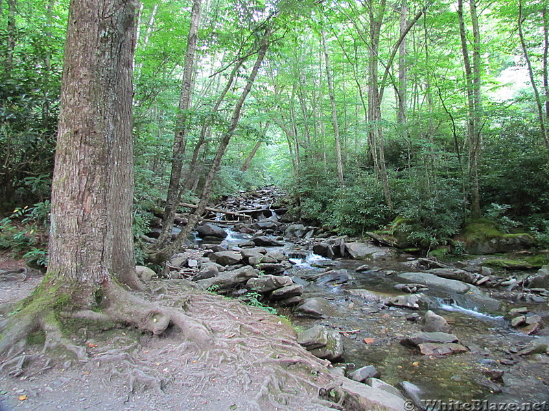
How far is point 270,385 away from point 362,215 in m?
11.2

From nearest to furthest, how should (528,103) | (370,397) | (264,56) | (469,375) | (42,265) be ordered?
(370,397)
(469,375)
(42,265)
(264,56)
(528,103)

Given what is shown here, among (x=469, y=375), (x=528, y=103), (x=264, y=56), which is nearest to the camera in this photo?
(x=469, y=375)

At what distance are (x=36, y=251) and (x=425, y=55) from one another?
49.2 ft

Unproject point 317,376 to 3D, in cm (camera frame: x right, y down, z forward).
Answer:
(47, 187, 343)

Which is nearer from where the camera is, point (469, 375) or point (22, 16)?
point (469, 375)

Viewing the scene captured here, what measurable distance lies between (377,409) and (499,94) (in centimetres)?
2384

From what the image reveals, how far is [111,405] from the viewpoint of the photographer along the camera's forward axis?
260 centimetres

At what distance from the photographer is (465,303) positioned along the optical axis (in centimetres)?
706

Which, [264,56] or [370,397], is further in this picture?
[264,56]

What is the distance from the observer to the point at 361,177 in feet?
50.3

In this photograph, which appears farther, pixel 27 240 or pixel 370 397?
pixel 27 240

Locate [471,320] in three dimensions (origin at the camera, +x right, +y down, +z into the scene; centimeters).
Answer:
(392, 230, 626)

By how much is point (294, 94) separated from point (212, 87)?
22.4 ft

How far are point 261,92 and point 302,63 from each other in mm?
8566

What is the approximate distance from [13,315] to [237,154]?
24752mm

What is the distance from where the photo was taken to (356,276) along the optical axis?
9.48 m

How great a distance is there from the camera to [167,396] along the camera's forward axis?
9.25 feet

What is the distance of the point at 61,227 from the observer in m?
3.53

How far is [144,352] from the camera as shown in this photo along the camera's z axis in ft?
11.2

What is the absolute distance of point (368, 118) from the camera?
17.3 meters

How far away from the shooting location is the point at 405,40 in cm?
1852

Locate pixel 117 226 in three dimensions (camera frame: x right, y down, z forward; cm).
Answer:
(-212, 28, 424)
